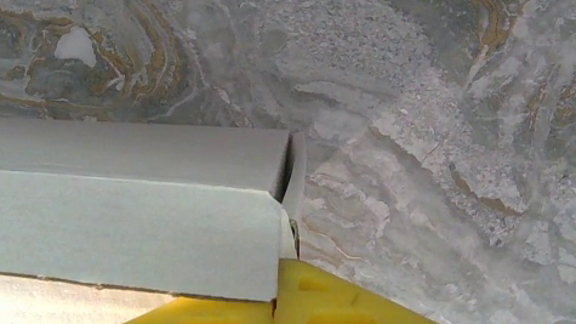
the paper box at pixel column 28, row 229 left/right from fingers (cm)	left 4.5
